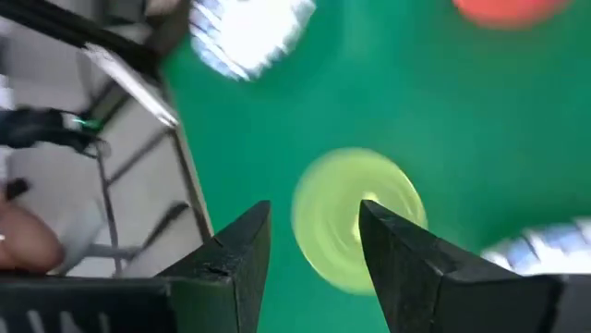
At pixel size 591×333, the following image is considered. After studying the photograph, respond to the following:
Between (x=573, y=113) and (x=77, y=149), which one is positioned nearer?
(x=573, y=113)

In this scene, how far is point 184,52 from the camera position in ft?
1.75

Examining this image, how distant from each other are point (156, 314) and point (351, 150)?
1.030 feet

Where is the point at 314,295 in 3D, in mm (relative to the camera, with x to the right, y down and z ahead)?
(22, 142, 341)

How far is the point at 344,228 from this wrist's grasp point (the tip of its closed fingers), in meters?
0.22

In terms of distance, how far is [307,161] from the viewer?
0.37 meters

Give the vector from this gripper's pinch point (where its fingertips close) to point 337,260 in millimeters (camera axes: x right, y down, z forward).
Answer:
(33, 74, 200)

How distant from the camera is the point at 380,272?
89mm

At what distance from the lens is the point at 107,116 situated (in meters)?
0.67

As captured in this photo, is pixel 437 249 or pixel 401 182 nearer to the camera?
pixel 437 249

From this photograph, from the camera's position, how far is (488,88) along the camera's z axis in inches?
10.60

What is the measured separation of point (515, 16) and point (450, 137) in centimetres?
11.4

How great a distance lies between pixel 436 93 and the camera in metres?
0.29

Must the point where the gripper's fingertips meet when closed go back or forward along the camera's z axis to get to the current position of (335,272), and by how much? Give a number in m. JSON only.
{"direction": "forward", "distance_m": 0.195}

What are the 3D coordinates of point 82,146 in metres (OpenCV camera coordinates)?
(-0.484, -0.052, 0.683)

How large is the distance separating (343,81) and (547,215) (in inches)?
9.13

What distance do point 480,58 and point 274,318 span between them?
1.166ft

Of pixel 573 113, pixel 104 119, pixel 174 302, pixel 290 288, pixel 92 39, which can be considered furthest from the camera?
pixel 104 119

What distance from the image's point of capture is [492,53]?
0.890ft

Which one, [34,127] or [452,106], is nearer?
[452,106]

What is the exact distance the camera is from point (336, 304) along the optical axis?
32.6cm

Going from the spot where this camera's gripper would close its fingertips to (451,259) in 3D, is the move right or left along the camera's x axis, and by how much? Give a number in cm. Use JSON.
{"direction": "right", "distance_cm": 2.4}

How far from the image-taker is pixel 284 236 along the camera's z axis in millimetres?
373

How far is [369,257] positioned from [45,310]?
83mm

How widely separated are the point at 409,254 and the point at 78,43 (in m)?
0.58

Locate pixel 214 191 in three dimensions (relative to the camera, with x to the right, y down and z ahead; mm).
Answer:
(-120, 32, 451)

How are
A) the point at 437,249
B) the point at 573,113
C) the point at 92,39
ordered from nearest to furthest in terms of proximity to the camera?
the point at 437,249, the point at 573,113, the point at 92,39
